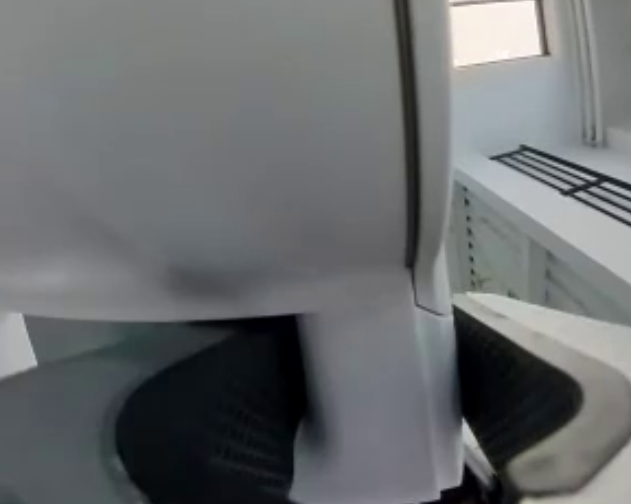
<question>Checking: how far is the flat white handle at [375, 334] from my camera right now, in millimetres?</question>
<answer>77 millimetres</answer>
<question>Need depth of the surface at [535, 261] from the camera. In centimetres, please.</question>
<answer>269.1 centimetres</answer>
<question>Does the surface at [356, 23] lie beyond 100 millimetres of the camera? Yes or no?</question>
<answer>No</answer>
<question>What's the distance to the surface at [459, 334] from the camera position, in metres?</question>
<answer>0.082 metres</answer>
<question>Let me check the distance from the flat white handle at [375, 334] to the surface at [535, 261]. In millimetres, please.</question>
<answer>3272 millimetres</answer>
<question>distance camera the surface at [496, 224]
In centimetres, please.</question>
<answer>344.1 centimetres</answer>
